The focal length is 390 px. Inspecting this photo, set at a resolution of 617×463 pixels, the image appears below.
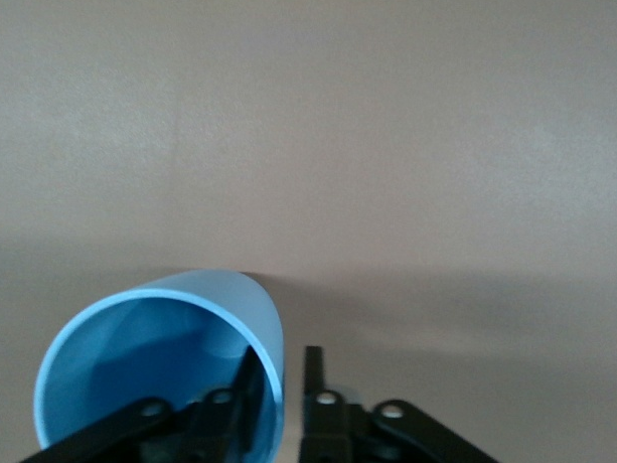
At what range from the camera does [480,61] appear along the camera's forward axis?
21.4 cm

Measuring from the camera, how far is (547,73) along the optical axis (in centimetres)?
21.4

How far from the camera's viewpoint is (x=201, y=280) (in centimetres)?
16.2

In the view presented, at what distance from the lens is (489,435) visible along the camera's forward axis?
226 millimetres

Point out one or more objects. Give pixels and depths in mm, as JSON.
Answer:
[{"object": "cup", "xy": [140, 349], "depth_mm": 172}]

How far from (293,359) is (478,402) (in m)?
0.111

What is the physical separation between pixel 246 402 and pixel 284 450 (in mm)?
128

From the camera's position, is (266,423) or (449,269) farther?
(449,269)

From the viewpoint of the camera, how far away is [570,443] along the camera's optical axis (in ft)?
0.743

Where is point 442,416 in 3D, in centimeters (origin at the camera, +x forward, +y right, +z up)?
(22.6, 7.8, -10.8)

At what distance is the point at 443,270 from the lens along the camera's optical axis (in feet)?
0.724

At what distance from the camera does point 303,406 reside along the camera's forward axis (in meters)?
0.116

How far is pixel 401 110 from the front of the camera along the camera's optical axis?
215mm

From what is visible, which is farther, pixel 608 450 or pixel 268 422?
pixel 608 450

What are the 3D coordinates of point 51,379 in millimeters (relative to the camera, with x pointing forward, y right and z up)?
(119, -79, -45)

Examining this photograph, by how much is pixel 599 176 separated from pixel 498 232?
66mm

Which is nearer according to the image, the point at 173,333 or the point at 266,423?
the point at 266,423
